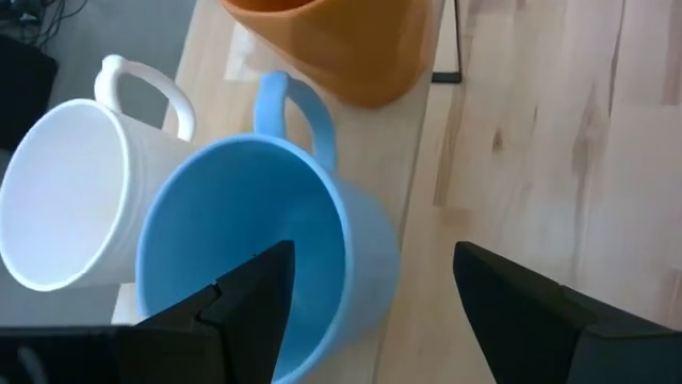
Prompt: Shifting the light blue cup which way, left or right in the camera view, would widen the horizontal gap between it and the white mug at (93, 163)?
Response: right

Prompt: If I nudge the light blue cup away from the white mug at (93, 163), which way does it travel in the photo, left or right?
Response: right

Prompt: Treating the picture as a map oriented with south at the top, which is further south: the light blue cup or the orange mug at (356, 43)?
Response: the orange mug

